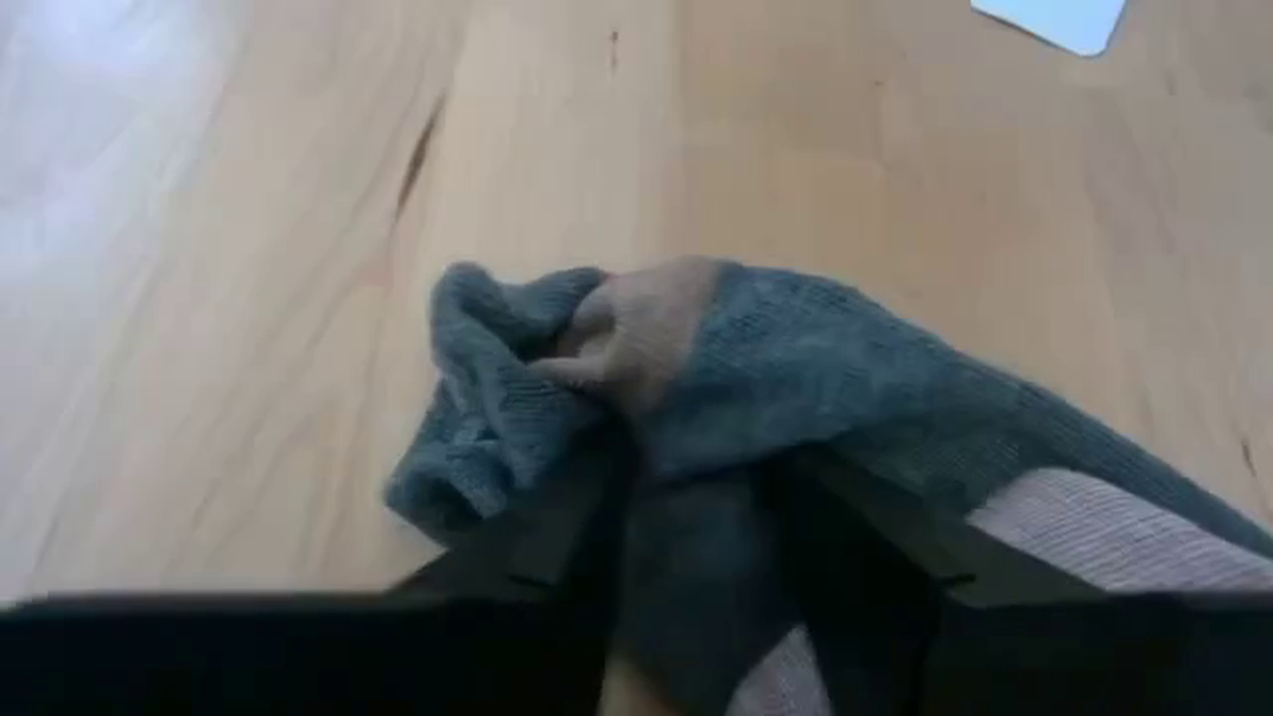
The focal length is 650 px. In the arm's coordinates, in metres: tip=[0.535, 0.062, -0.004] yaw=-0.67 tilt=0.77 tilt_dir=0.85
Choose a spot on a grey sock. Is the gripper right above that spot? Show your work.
Grey sock: pixel (657, 388)
Spot straight below the gripper: (698, 467)
Gap right in the image: about -0.008 m
Gap up in the image: about 0.009 m
Image right, in the arm's axes = (cos(yaw), sin(yaw)) = (cos(-0.67), sin(-0.67)) = (0.784, -0.621)
Image up, in the arm's axes = (-sin(yaw), cos(yaw)) = (0.621, 0.784)
Move = gap right * image right + gap up * image up = -0.008 * (0.784, -0.621) + 0.009 * (0.621, 0.784) = (-0.001, 0.012) m
Target = tip + move = (0.535, 0.062) + (-0.001, 0.012) = (0.534, 0.074) m
Length of the move = sqrt((-0.001)^2 + 0.012^2) = 0.012 m
Lined up (within 0.02 m)? 0.012 < 0.02, so yes
